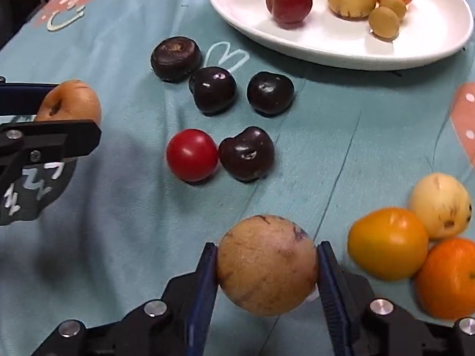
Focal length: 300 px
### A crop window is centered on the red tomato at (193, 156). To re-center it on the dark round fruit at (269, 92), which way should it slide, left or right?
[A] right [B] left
A

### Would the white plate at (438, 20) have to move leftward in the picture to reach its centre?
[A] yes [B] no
A

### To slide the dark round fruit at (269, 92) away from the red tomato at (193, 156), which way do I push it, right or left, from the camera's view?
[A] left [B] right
B

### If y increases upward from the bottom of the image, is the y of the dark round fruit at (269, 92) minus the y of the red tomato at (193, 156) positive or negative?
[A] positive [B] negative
A

